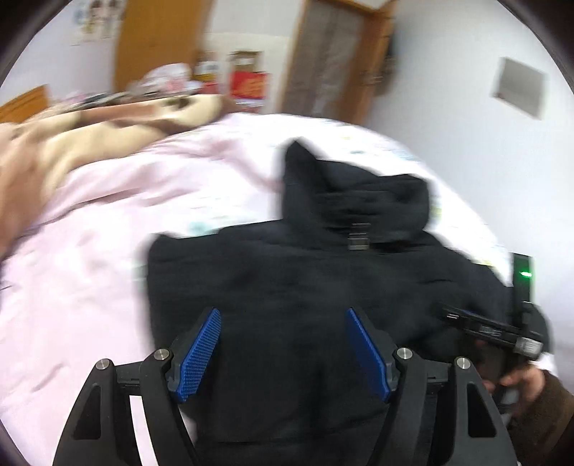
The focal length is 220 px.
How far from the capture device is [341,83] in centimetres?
227.3

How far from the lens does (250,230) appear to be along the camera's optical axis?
29.8 centimetres

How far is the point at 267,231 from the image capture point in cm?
30.1

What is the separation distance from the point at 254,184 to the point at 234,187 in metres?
0.047

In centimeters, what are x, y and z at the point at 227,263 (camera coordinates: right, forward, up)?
(-6.5, 24.6, -1.5)

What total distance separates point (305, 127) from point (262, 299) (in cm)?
82.8

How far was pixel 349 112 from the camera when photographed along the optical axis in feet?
6.755

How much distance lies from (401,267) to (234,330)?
0.253m

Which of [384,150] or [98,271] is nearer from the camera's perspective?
[98,271]

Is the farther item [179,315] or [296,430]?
[179,315]

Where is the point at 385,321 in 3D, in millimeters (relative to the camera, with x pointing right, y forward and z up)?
(120, 235, -84)

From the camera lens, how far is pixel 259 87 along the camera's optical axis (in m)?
1.892

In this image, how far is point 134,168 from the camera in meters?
0.348

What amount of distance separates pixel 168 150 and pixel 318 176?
415mm

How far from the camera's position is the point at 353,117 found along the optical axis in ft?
6.371

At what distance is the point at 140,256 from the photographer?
0.914 feet

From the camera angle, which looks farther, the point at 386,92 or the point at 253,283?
the point at 386,92
